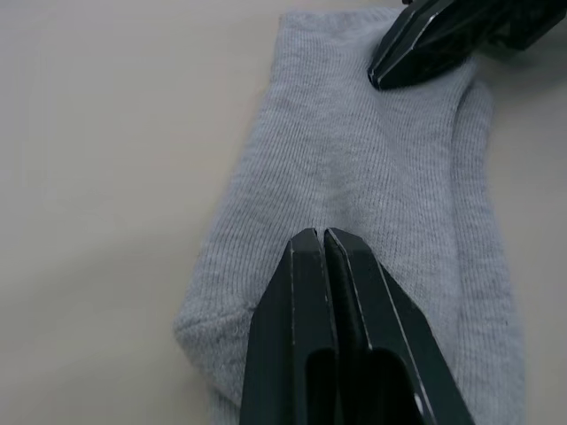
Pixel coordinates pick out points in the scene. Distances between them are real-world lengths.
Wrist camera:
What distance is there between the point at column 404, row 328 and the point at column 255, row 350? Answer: approximately 2.6 centimeters
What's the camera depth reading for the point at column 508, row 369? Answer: approximately 8.1 centimeters
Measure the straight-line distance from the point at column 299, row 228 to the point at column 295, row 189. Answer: approximately 1.5 centimeters
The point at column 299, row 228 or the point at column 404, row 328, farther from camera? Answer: the point at column 299, row 228
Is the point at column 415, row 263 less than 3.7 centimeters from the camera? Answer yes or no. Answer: no
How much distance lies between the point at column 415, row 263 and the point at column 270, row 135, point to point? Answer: approximately 6.5 centimeters
